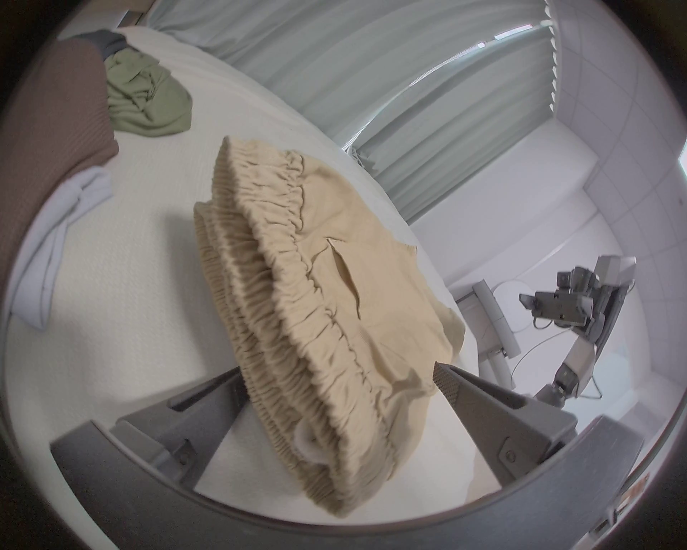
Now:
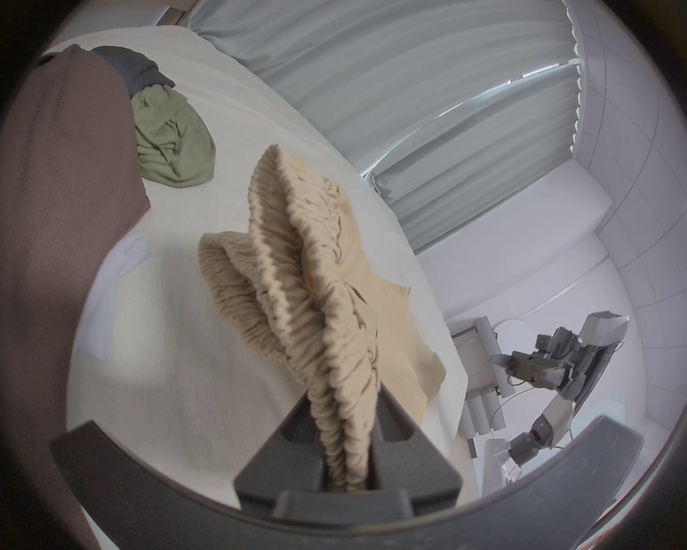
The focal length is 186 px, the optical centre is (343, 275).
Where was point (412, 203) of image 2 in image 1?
[397, 174]
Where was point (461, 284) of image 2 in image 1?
[455, 251]
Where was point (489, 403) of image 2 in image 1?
[497, 365]
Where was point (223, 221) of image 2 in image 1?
[205, 165]
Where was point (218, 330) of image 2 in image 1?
[205, 281]
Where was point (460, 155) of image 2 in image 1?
[441, 120]
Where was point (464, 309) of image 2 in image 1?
[461, 275]
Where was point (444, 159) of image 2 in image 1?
[425, 124]
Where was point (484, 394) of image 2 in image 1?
[491, 357]
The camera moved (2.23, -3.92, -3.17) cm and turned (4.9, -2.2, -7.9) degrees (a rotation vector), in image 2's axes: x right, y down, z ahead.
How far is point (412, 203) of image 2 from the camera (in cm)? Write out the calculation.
In image 1: (397, 174)
Lens distortion: too large to triangulate
Depth ≈ 160.4 cm
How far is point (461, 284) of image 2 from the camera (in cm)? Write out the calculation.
In image 1: (455, 251)
Lens distortion: too large to triangulate
Depth ≈ 188.0 cm
